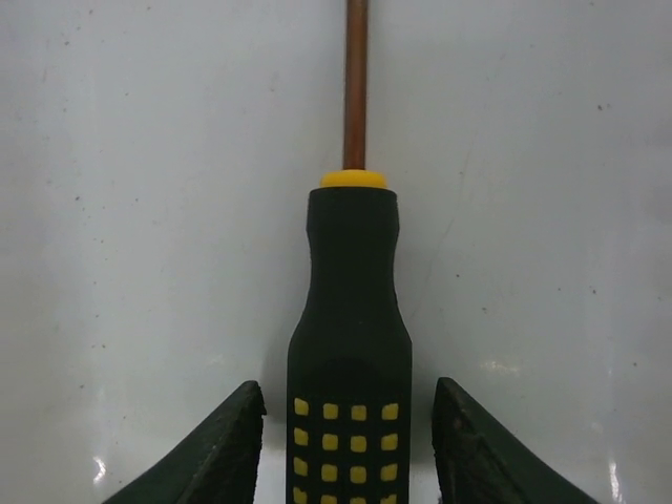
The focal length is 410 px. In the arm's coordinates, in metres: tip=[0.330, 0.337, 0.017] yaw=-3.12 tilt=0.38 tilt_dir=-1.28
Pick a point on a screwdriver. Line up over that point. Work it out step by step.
Screwdriver: at (349, 356)
Where the gripper would land: (348, 402)
Error right in the image ≈ 0.002 m
Error up in the image ≈ 0.018 m
Image right, in the arm's axes = (cos(yaw), sin(yaw)) = (cos(-3.12), sin(-3.12)) = (-1.000, -0.022)
Image up, in the arm's axes = (-sin(yaw), cos(yaw)) = (0.022, -1.000)
Move = error right · image right + error up · image up = 0.002 · (-1.000, -0.022) + 0.018 · (0.022, -1.000) = (-0.002, -0.018) m
New position = tip + move = (0.330, 0.337) + (-0.002, -0.018) = (0.328, 0.319) m
Length of the move = √((-0.002)² + (-0.018)²) = 0.018 m
Lined up already (within 0.02 m)? 0.018 < 0.02, so yes
